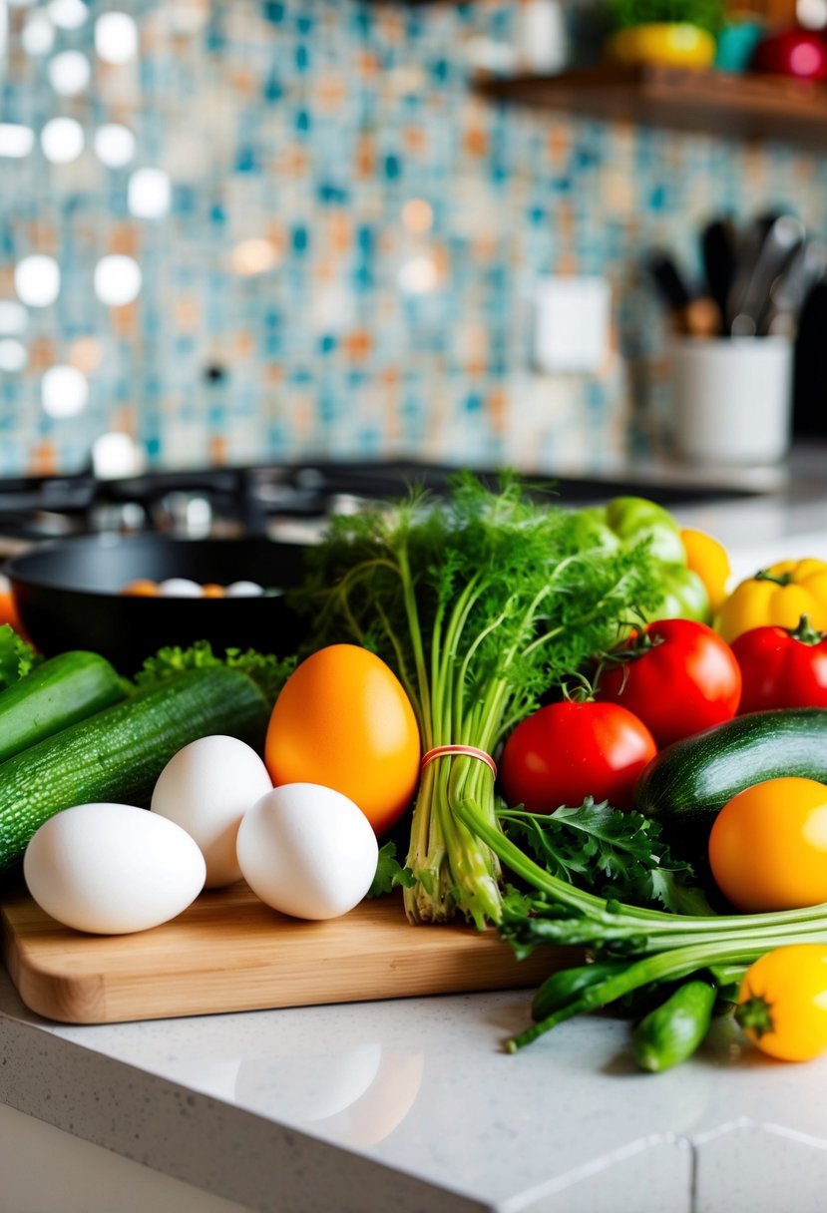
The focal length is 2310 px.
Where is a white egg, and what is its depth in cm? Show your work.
Pixel: (113, 869)
Opposite edges: (23, 864), (203, 874)
Size in the image = √((203 − 23)² + (874 − 864)²) = 180 px
True size ≈ 6.0 cm
Depth = focal length × true size ÷ size in the image = 2310 × 6.0 ÷ 180 = 77.0 cm
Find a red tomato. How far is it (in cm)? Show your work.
Pixel: (575, 756)
Opposite edges: (500, 771), (653, 740)
Size in the image = √((653 − 500)² + (771 − 740)²) = 156 px
True size ≈ 5.9 cm
Depth = focal length × true size ÷ size in the image = 2310 × 5.9 ÷ 156 = 87.4 cm
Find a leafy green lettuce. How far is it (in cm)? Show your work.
Pixel: (206, 656)
Opposite edges: (144, 663), (293, 668)
Size in the image = √((293 − 144)² + (668 − 663)²) = 149 px
True size ≈ 6.2 cm
Depth = focal length × true size ÷ size in the image = 2310 × 6.2 ÷ 149 = 96.1 cm
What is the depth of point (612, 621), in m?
0.937
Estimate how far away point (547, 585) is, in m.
0.914
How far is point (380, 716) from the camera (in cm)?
84.0
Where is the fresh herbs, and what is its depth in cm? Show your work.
Pixel: (468, 644)
Opposite edges: (443, 921), (483, 488)
Size in the image = √((483 − 443)² + (921 − 488)²) = 435 px
True size ≈ 17.3 cm
Depth = focal length × true size ÷ size in the image = 2310 × 17.3 ÷ 435 = 91.9 cm
